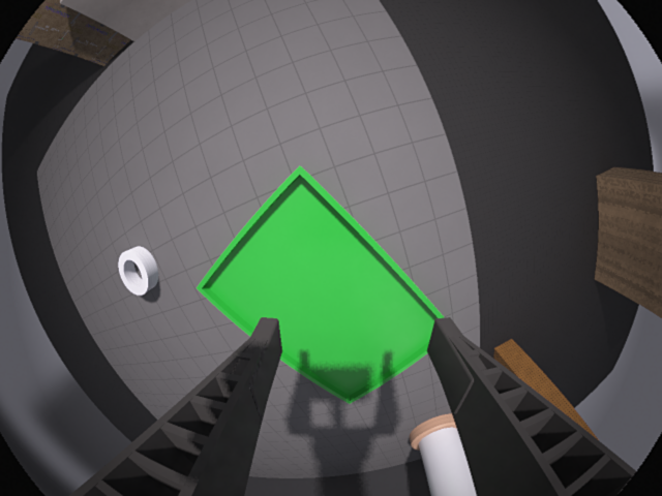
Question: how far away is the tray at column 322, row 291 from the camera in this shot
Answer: 8.1 inches

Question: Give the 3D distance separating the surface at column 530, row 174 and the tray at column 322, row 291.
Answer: 54.5 inches

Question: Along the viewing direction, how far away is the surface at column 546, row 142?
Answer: 33.9 inches

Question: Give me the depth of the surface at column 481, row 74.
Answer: 31.2 inches

